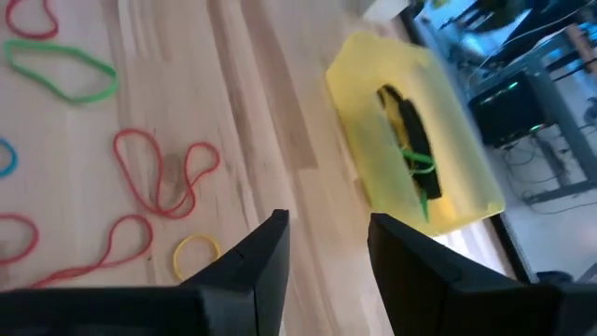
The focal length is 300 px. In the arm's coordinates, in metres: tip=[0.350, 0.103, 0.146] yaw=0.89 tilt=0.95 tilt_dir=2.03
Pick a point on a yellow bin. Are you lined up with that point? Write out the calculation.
Yellow bin: pixel (378, 61)
Going straight down, the gripper lands at: (215, 275)
Error right in the picture ≈ 0.184 m
Error up in the picture ≈ 0.298 m
Picture right, in the arm's axes = (cos(yaw), sin(yaw)) = (cos(0.89), sin(0.89)) = (0.629, 0.777)
Picture up, in the arm's axes = (-sin(yaw), cos(yaw)) = (-0.777, 0.629)
Move = error right · picture right + error up · picture up = 0.184 · (0.629, 0.777) + 0.298 · (-0.777, 0.629) = (-0.116, 0.330) m
Target = tip + move = (0.350, 0.103) + (-0.116, 0.330) = (0.234, 0.433) m
Distance to move = √((-0.116)² + 0.330²) = 0.350 m
Lined up (within 0.02 m)? 0.350 ≥ 0.02, so no
